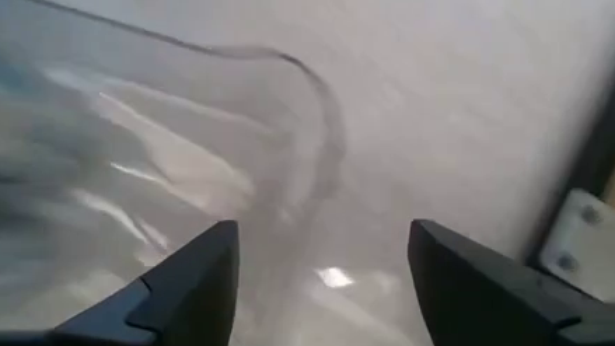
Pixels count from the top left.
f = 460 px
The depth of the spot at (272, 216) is 27.6 cm.
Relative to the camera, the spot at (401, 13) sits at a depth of 29.1 cm.
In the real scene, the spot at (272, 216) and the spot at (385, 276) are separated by 7.7 cm, point to point.
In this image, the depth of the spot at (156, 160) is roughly 27.4 cm.
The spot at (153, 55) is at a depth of 27.8 cm.
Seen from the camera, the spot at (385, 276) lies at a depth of 27.8 cm.
